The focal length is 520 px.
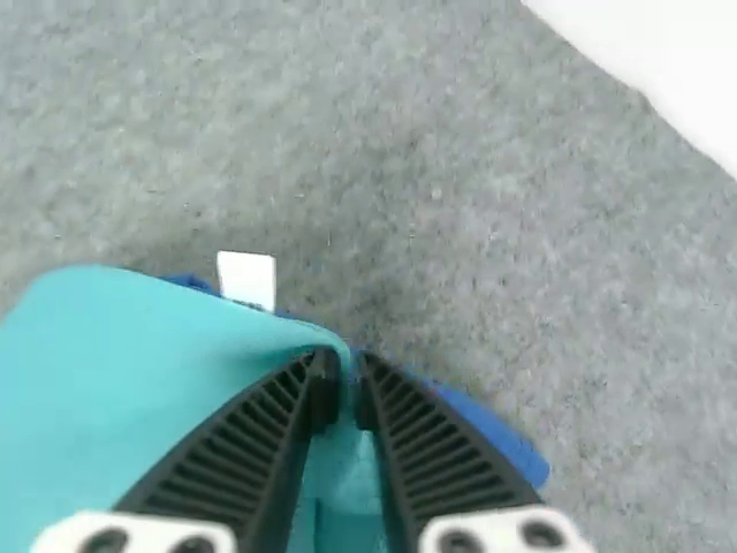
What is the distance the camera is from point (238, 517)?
7.8 cm

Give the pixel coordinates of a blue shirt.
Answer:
(502, 439)

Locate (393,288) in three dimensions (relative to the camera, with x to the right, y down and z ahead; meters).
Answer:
(0.007, 0.006, 0.253)

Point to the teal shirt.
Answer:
(138, 380)

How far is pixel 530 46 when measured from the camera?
335 millimetres

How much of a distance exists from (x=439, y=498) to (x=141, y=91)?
28.0 cm

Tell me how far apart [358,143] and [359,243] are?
0.063m

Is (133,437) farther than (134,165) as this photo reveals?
No

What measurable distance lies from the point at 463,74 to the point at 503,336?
16.7 cm

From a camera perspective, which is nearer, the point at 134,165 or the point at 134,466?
the point at 134,466

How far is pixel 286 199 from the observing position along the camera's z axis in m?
0.267

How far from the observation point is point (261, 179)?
0.271 meters

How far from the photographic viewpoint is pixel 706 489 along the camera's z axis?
23.1 centimetres

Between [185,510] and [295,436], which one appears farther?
[295,436]

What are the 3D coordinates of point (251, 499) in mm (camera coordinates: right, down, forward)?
(-21, 36, 84)

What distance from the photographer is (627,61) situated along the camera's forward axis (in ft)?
1.077

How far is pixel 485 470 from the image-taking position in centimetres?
9.1

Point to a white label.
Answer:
(247,280)

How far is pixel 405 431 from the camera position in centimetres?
10.1

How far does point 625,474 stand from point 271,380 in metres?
0.187
